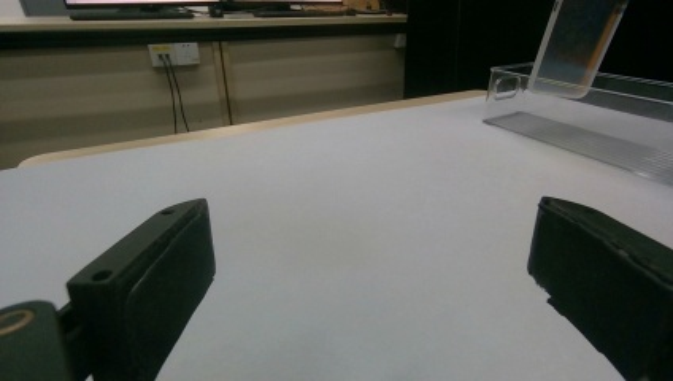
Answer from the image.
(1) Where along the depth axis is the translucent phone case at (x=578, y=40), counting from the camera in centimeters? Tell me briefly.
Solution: 39.6 cm.
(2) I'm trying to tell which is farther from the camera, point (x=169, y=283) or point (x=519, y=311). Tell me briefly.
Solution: Point (x=519, y=311), by depth.
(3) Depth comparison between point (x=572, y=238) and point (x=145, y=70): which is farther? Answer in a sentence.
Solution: Point (x=145, y=70) is the farther one.
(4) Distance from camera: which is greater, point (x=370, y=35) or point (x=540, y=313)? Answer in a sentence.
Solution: It would be point (x=370, y=35).
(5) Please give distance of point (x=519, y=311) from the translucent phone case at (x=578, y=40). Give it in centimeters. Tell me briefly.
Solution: Close to 36.1 cm.
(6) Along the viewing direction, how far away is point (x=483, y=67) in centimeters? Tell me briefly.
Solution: 125.6 cm or so.
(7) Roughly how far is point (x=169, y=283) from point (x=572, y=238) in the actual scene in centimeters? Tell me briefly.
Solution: roughly 8.7 cm
